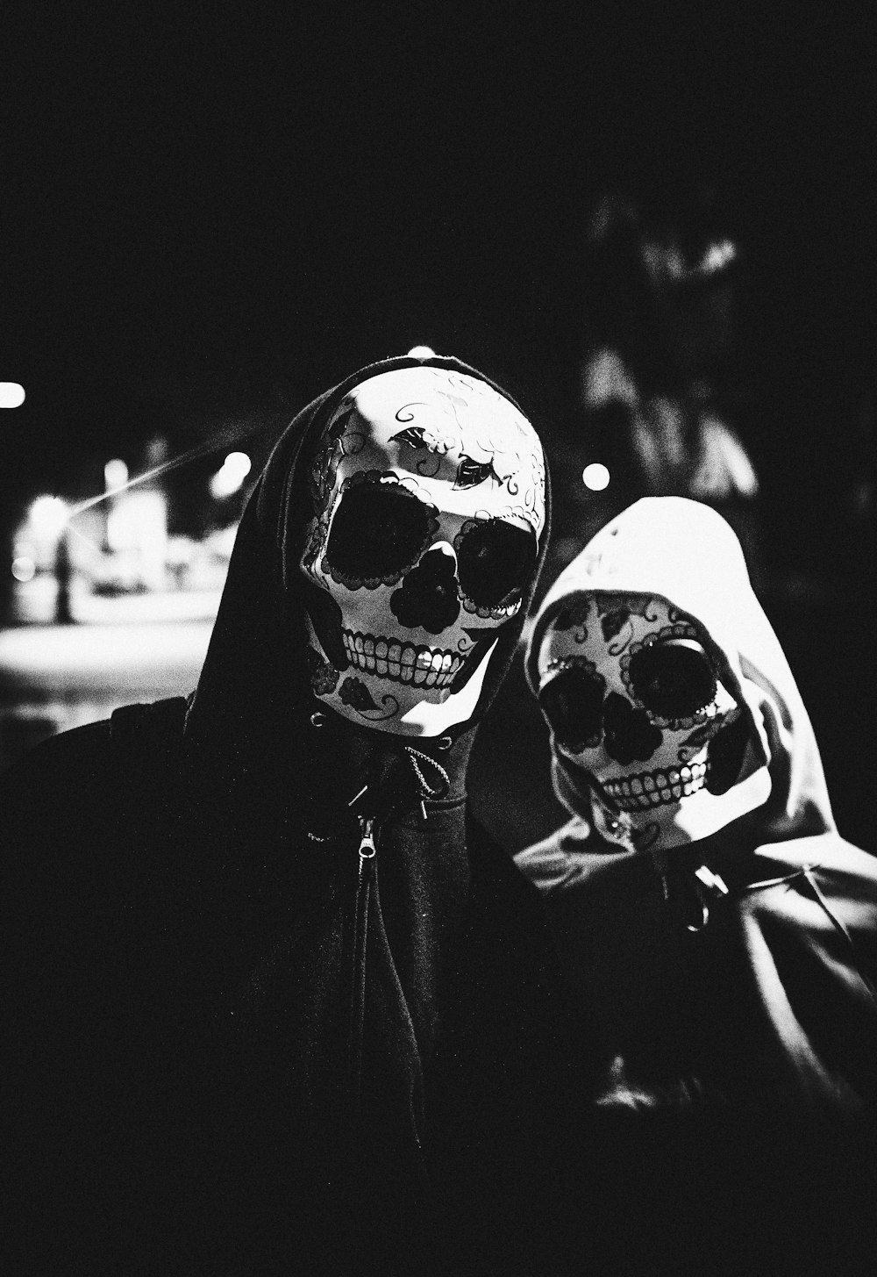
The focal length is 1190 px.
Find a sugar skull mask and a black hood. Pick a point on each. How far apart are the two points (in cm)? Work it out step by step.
Sugar skull mask: pixel (417, 546), depth ≈ 76.6 cm
Black hood: pixel (274, 620), depth ≈ 78.5 cm
Offset in the image plane ≈ 10.5 cm
Depth offset = 78.5 - 76.6 = 1.9 cm
Straight-line distance = √(offset in the image plane² + depth offset²) = √(10.5² + 1.9²) = 10.7 cm
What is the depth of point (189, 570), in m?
0.843
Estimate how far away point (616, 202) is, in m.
0.939
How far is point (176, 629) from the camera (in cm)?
84.4
